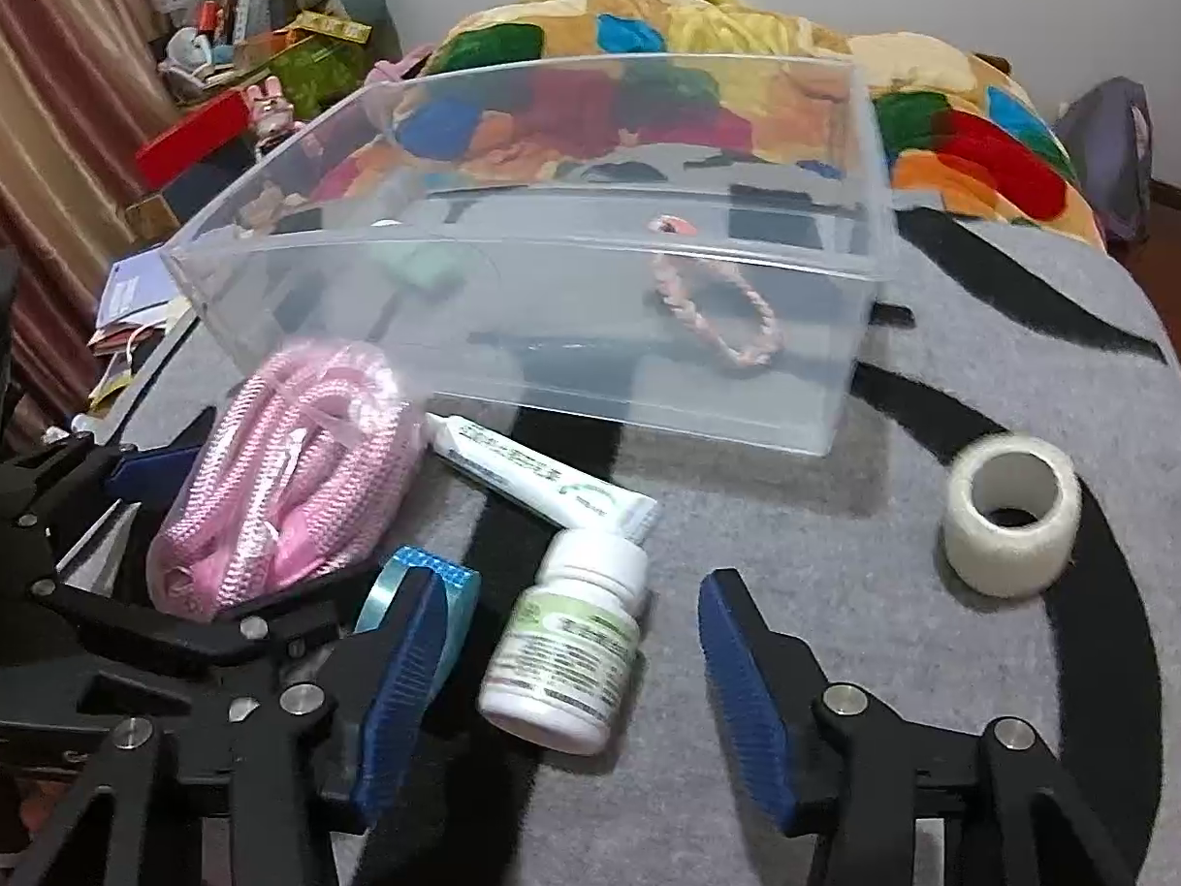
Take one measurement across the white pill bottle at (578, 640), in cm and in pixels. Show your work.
Real size ≈ 2.8 cm
Edge pixels: (511, 617), (635, 660)
Size in pixels = √((635 − 511)² + (660 − 617)²) = 131 px
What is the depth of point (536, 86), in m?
0.251
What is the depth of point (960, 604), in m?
0.128
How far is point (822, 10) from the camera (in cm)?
118.0
